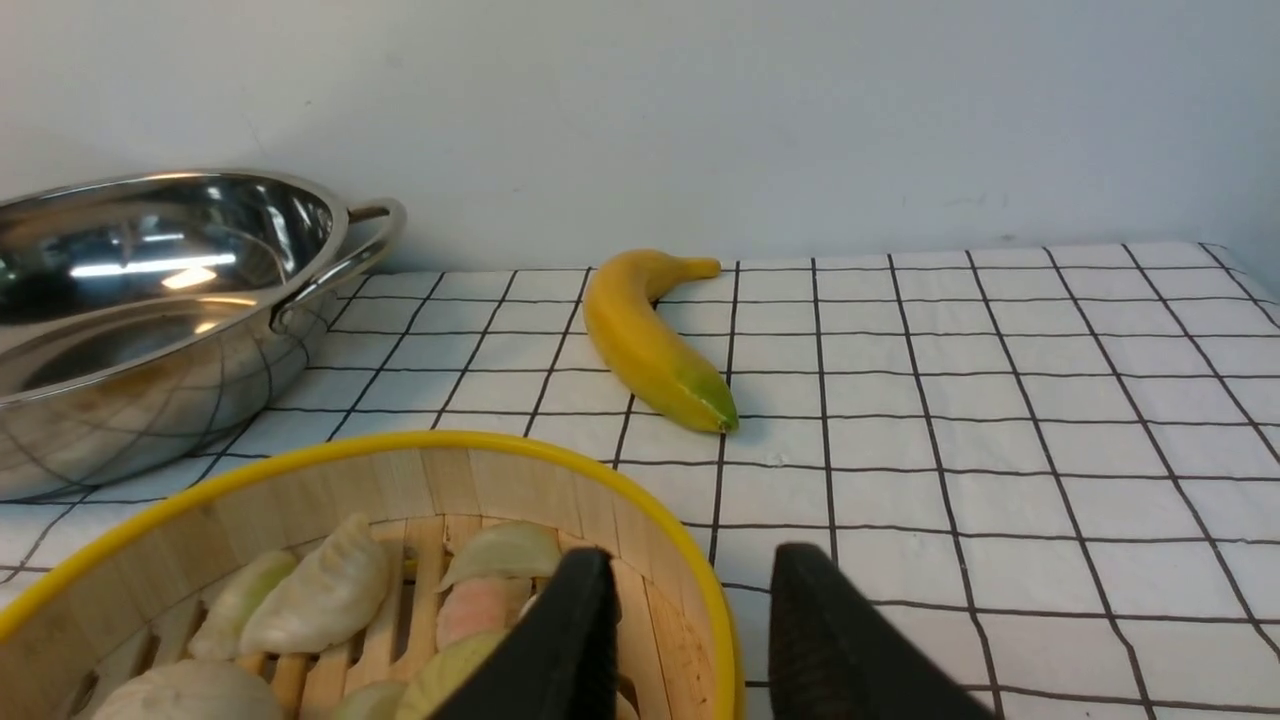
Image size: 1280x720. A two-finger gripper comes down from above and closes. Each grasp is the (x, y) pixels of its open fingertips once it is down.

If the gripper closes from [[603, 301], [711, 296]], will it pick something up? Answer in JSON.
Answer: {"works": false, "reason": "off_balance"}

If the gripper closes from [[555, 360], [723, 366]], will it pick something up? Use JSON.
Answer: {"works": true}

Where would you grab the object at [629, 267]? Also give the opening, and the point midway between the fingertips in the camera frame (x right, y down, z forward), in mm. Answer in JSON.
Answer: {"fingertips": [[546, 339], [703, 335]], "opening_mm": 84, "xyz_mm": [-18, -21, 484]}

